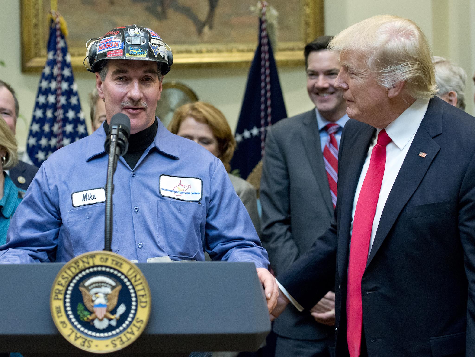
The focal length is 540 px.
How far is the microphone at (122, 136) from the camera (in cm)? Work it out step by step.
Opposite edges: (125, 114), (116, 153)
Real size across the view ≈ 10.0 cm
Size in pixels = √((125 − 116)² + (153 − 114)²) = 40 px
Depth = focal length × real size ÷ size in pixels = 540 × 10.0 ÷ 40 = 135.0 cm
